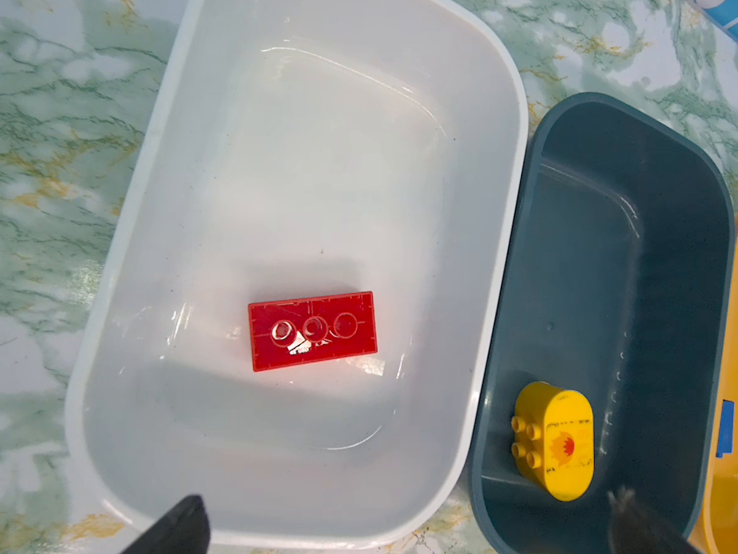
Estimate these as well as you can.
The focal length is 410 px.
Getting the red lego brick @ (302, 330) to the dark teal container @ (621, 246) means moving it which way on screen, right or left?
right
If the red lego brick @ (302, 330) were slid to the dark teal container @ (621, 246), which way would it move in the image, down or up?
up
The red lego brick @ (302, 330) is staying where it is; to get the dark teal container @ (621, 246) there, must it go farther from the camera or closer to it?
closer
Is the red lego brick @ (302, 330) over 2 cm wide?
yes
